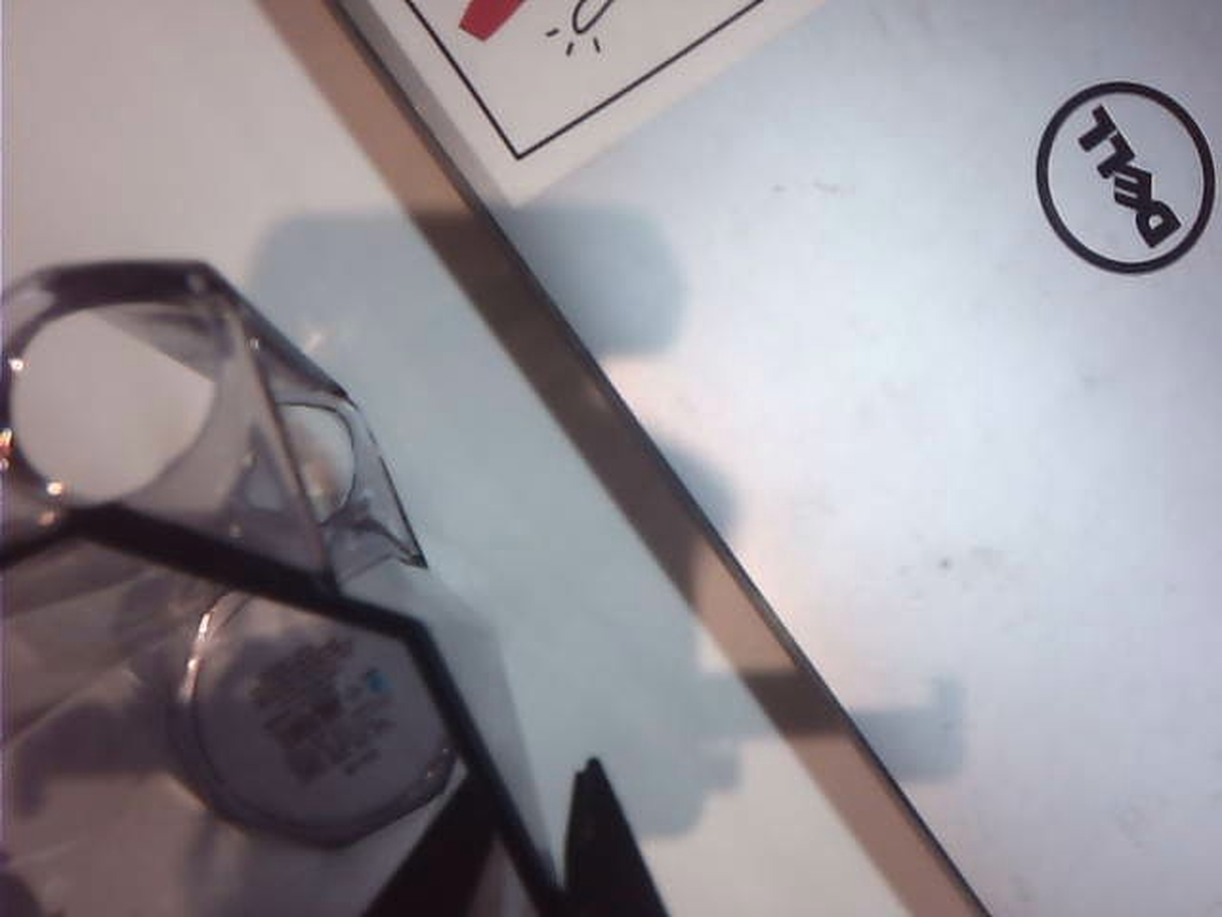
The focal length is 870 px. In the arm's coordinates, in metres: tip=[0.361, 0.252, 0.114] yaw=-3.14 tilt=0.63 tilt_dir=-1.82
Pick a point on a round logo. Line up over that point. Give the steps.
Round logo: at (1127, 161)
Spot straight below the gripper: (508, 652)
Error right in the picture ≈ 0.124 m
Error up in the picture ≈ 0.105 m
Picture right, in the arm's axes = (cos(yaw), sin(yaw)) = (cos(-3.14), sin(-3.14)) = (-1.000, -0.002)
Picture up, in the arm's axes = (-sin(yaw), cos(yaw)) = (0.002, -1.000)
Move = error right × picture right + error up × picture up = 0.124 × (-1.000, -0.002) + 0.105 × (0.002, -1.000) = (-0.124, -0.105) m
New position = tip + move = (0.361, 0.252) + (-0.124, -0.105) = (0.237, 0.147) m
Distance to move = √((-0.124)² + (-0.105)²) = 0.162 m
Lined up already (within 0.02 m)? 0.162 ≥ 0.02, so no
